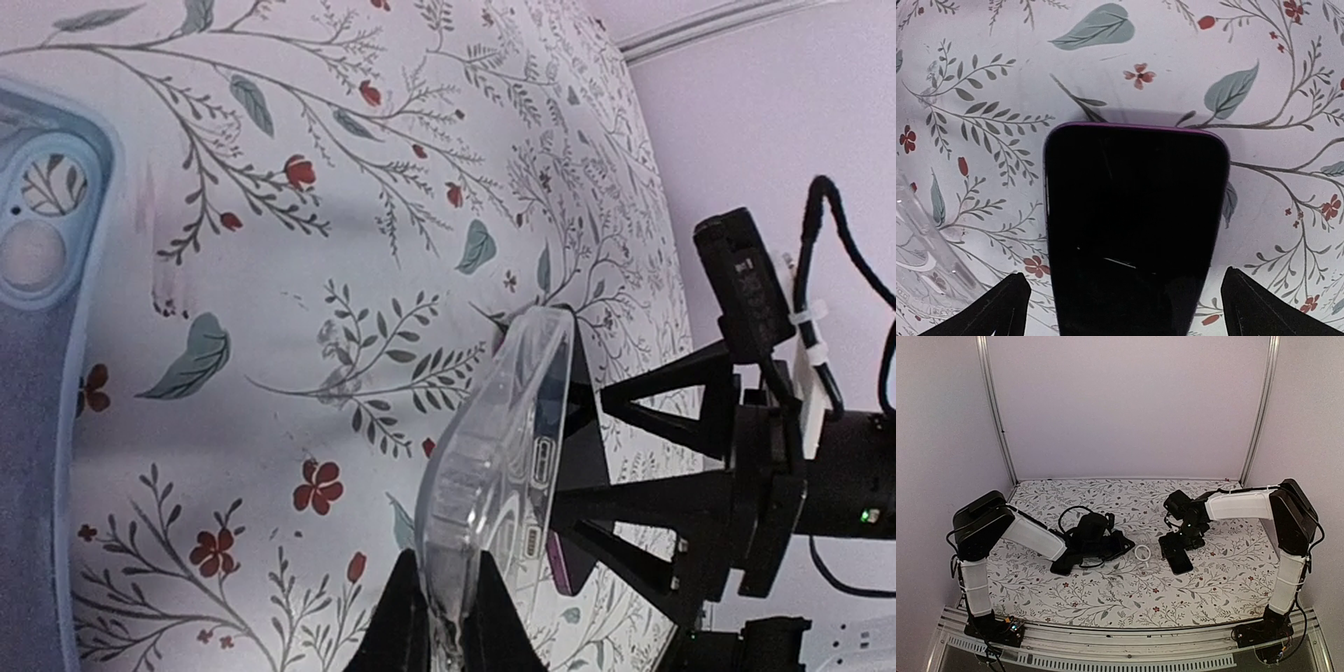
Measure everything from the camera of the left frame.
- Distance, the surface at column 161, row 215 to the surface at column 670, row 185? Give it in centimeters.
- About 64.5 cm.
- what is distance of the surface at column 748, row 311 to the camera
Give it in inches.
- About 5.6 in.
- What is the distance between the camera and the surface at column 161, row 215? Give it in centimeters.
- About 10.2 cm.
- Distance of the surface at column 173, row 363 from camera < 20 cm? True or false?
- True.
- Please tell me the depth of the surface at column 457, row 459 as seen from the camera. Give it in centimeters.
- About 8.2 cm.
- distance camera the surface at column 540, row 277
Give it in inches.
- About 9.6 in.
